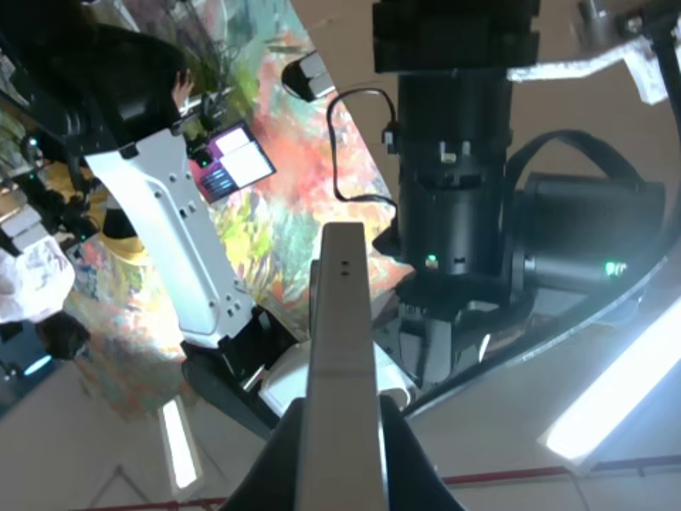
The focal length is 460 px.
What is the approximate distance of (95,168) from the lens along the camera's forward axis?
35.2 centimetres

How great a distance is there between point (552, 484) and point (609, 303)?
265.3cm

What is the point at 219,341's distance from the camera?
41.4 cm

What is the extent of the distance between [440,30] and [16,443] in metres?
4.54

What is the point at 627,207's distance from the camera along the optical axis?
0.20 meters

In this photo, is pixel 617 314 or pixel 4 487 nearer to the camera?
pixel 617 314

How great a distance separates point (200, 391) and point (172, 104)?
0.859 feet

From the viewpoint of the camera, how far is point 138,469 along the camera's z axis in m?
3.84

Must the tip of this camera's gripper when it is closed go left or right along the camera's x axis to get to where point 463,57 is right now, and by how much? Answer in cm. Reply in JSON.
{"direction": "right", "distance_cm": 4.9}

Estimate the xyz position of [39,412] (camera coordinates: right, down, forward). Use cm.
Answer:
(-246.9, 128.5, 373.1)

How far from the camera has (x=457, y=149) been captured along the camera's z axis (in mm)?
217

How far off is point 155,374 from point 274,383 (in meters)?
3.12

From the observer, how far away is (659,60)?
0.18m

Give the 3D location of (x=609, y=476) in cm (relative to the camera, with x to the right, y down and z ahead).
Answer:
(133.9, 110.0, 226.1)

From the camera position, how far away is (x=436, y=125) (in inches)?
8.46

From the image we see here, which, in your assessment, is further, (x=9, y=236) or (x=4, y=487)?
(x=4, y=487)

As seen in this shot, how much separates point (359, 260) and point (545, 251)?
0.463 ft

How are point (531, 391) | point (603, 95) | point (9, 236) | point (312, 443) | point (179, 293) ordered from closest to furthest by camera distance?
point (312, 443) → point (179, 293) → point (603, 95) → point (9, 236) → point (531, 391)

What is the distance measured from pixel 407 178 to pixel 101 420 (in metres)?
4.40

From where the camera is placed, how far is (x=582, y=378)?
253.3 centimetres

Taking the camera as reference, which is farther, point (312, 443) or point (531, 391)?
point (531, 391)

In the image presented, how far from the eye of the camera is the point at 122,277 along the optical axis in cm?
272.0

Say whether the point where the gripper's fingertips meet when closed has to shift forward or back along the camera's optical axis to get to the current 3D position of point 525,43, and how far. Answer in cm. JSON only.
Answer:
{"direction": "forward", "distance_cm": 8.1}

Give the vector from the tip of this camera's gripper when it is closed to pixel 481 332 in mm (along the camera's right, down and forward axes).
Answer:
(78, 8, 156)

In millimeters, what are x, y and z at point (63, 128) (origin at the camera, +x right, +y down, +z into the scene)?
(-196, -90, 323)

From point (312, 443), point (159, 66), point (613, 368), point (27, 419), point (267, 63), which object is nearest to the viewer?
point (312, 443)

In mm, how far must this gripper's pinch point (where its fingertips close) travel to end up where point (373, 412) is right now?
23
